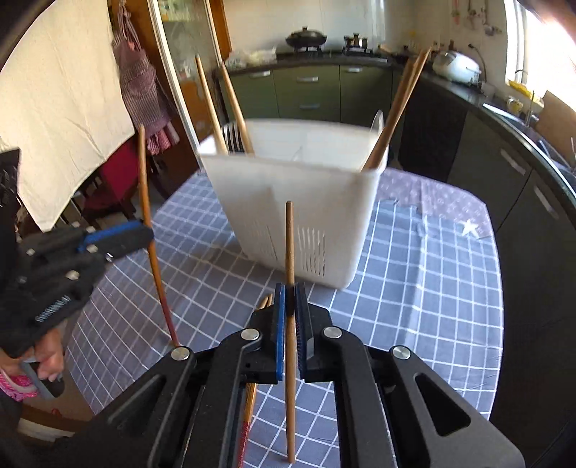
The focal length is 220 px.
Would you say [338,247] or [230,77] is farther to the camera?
[230,77]

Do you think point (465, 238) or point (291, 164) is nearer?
point (291, 164)

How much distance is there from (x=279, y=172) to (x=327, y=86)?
158.8cm

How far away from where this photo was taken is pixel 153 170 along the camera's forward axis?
133.5 centimetres

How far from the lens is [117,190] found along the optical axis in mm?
972

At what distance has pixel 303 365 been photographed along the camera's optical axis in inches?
2.65

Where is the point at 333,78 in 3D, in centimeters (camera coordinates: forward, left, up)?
(124.9, -33.3, 112.3)

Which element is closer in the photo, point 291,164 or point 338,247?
point 291,164

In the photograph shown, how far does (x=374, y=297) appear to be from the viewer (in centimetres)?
22.2

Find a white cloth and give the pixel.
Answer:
(61, 101)

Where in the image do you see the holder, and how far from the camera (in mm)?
[299,212], 167 mm

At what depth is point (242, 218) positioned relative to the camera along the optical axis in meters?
0.210

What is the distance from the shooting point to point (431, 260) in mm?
238

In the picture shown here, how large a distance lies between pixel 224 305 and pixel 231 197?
12.6cm

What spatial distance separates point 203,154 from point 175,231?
0.215 metres

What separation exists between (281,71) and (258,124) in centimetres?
149.0

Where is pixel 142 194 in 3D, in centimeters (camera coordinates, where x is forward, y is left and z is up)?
(12.8, 9.9, 2.9)

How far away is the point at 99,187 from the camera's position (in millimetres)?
1079

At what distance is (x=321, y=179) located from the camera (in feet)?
0.434
